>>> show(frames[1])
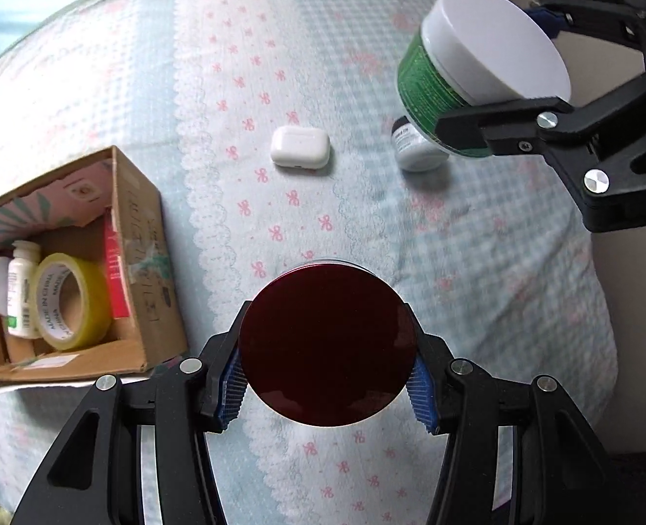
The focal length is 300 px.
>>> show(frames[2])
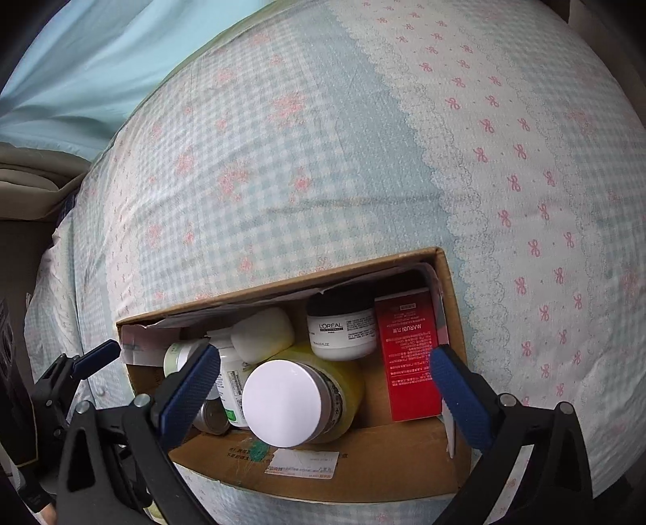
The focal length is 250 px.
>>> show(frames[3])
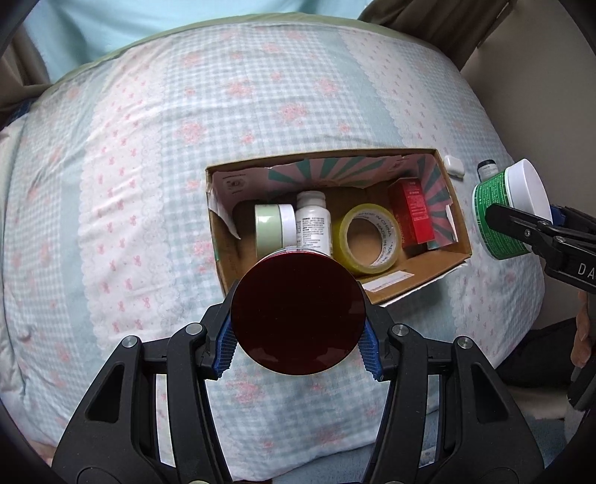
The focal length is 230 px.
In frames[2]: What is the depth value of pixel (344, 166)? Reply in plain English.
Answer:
The depth of pixel (344, 166) is 8.3 inches.
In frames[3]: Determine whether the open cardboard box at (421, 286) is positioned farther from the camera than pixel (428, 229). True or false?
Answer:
false
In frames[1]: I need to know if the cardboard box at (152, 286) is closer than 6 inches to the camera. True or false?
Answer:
false
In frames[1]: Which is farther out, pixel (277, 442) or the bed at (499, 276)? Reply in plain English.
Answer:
As for pixel (277, 442) and the bed at (499, 276), the farther away is the bed at (499, 276).
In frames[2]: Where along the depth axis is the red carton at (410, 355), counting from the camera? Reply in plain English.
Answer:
The range from the camera to the red carton at (410, 355) is 6.5 inches.
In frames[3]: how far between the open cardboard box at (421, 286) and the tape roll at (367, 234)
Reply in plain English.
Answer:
The direct distance between the open cardboard box at (421, 286) and the tape roll at (367, 234) works out to 5.1 inches.
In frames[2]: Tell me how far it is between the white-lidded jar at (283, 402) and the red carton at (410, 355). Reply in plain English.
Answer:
Measured point to point, the white-lidded jar at (283, 402) and the red carton at (410, 355) are 3.8 inches apart.
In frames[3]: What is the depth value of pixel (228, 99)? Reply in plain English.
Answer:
In camera coordinates, pixel (228, 99) has a depth of 13.9 inches.
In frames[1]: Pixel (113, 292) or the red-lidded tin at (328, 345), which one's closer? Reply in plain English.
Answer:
Of the red-lidded tin at (328, 345) and pixel (113, 292), the lower depth value goes to the red-lidded tin at (328, 345).
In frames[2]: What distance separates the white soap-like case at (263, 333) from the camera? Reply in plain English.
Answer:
Judging by eye, the white soap-like case at (263, 333) is 8.2 inches from the camera.
